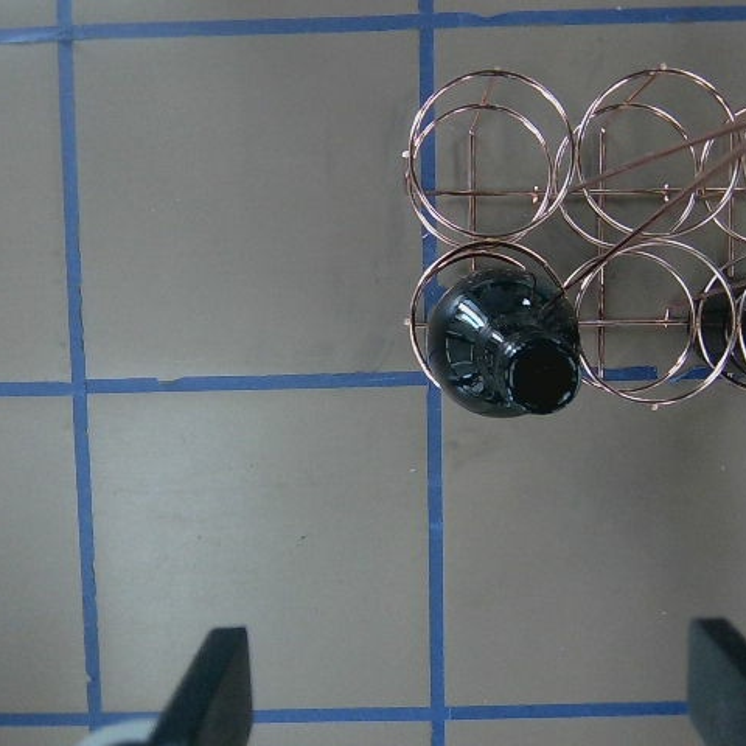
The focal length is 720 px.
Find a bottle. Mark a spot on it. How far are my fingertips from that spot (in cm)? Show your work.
Where the fingertips would meet: at (465, 638), depth ≈ 16.0 cm
Bottle: at (508, 372), depth ≈ 24.0 cm
Ahead = object depth - fingertip depth = 24.0 - 16.0 = 8.0 cm
Right of the fingertips ≈ 2.0 cm
Down from the fingertips ≈ -5.9 cm
Total distance = √(ahead² + right² + down²) = √(8.0² + 2.0² + (-5.9)²) = 10.1 cm
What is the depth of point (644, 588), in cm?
50.1
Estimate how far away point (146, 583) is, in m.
0.504
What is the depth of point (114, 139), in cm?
48.3
